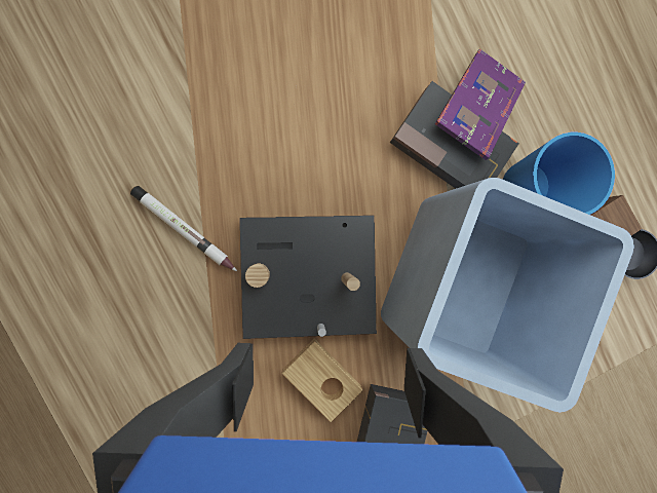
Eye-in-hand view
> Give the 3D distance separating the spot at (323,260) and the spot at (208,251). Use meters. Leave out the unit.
0.115
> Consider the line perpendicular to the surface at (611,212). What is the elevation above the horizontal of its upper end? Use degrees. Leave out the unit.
90
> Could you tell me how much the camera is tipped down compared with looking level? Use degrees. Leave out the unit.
86
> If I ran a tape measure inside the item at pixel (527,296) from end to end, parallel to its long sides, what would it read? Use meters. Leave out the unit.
0.129
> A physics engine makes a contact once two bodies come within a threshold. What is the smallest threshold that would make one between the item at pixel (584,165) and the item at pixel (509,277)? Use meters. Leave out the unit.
0.009
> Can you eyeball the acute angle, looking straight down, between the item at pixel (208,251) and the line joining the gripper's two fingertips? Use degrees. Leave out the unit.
38
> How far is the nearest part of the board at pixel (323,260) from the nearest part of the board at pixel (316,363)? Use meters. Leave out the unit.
0.006
